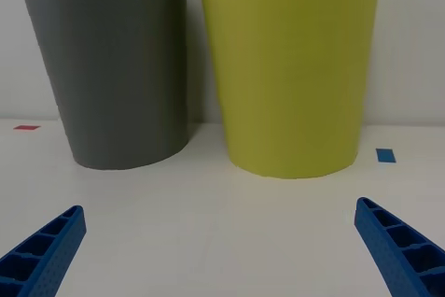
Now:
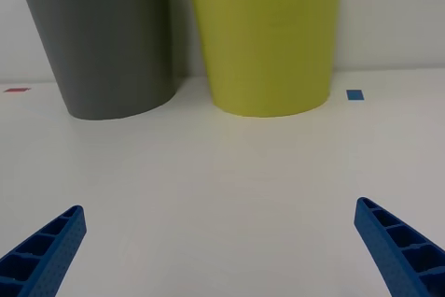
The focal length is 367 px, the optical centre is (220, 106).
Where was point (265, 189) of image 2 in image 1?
[283, 276]
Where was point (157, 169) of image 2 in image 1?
[160, 238]
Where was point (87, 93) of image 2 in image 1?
[93, 141]
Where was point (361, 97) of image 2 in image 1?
[392, 159]
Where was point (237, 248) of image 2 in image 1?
out of view
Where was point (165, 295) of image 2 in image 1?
out of view
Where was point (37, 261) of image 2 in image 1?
on the gripper
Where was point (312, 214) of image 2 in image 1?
out of view
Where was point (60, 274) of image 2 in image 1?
on the gripper
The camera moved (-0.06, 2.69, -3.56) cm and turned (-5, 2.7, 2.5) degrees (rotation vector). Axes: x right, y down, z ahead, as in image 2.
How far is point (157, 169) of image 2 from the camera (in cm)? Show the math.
Same point in image 1: (160, 238)
Lens distortion: small
With the camera's turn undone = (160, 238) rotated by (5, -2.7, -2.5) degrees = (149, 207)
Disparity in y = 207 - 169 = 38 px
Pixels from centre = 207 - 106 = 101 px
Depth = (focal length * move down - pixels from centre * move ahead) / disparity = (367 * 2.69 - 101 * (-3.56)) / 38 = (987.23 - (-359.56)) / 38 = 1346.79 / 38 = 35.4 cm
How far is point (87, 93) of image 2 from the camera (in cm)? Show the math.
Same point in image 1: (93, 141)
Lens distortion: small
With the camera's turn undone = (93, 141) rotated by (5, -2.7, -2.5) degrees = (75, 115)
Disparity in y = 115 - 93 = 22 px
Pixels from centre = 115 - 106 = 9 px
Depth = (focal length * move down - pixels from centre * move ahead) / disparity = (367 * 2.69 - 9 * (-3.56)) / 22 = (987.23 - (-32.04)) / 22 = 1019.27 / 22 = 46.3 cm
